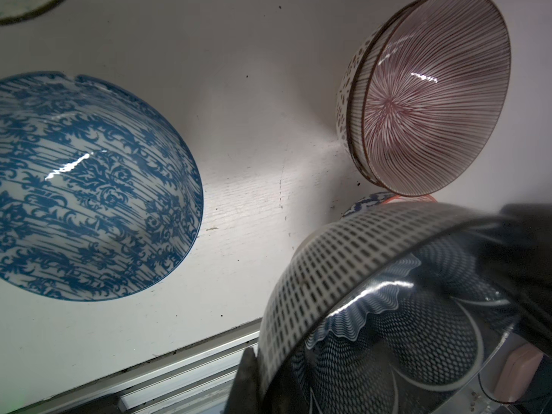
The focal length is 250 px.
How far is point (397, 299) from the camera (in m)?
0.134
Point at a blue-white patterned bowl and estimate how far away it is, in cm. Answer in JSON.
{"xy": [67, 183], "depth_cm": 16.7}
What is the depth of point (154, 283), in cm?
16.3
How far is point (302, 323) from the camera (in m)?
0.065
